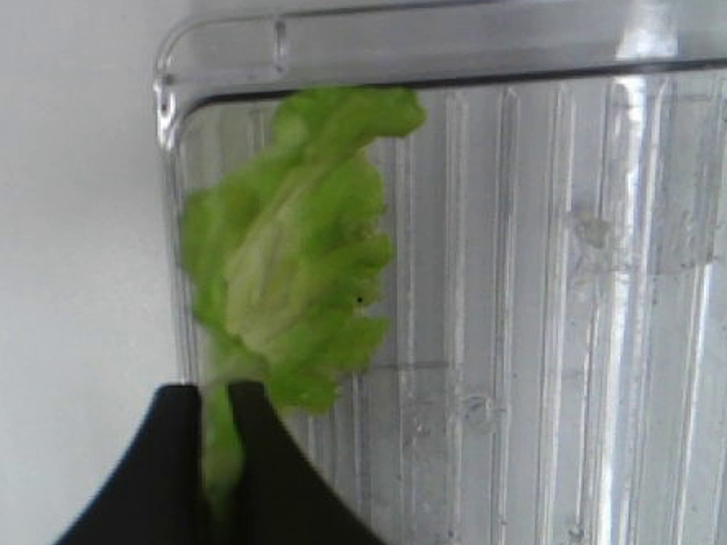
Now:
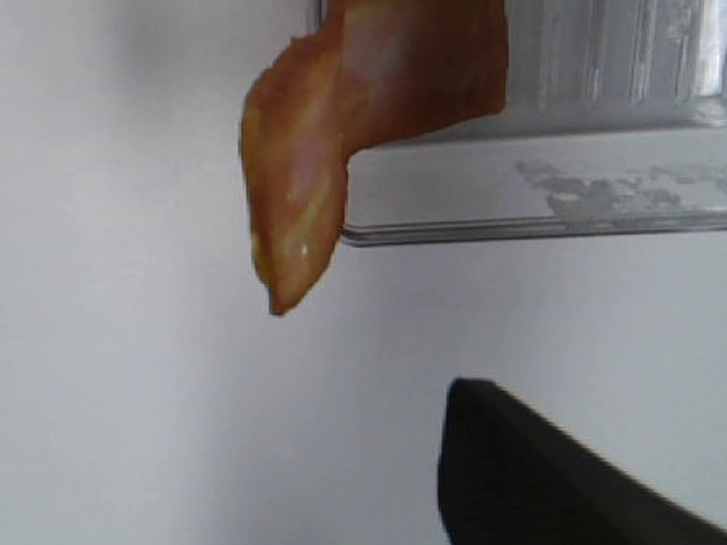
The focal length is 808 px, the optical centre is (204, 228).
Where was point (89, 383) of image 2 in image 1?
out of view
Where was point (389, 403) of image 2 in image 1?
out of view
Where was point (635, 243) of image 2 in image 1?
out of view
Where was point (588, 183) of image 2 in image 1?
out of view
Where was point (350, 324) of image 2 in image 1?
out of view
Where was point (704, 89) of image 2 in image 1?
out of view
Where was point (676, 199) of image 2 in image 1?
out of view
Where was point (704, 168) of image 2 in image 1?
out of view
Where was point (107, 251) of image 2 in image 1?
out of view
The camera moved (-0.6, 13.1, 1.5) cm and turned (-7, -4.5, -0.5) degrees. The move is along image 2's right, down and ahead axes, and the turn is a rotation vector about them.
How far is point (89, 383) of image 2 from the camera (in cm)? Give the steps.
Same point in image 1: out of view, so can't triangulate
Depth ≈ 25.2 cm
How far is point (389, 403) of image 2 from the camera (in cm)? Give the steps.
Same point in image 1: out of view, so can't triangulate
Depth ≈ 24.7 cm
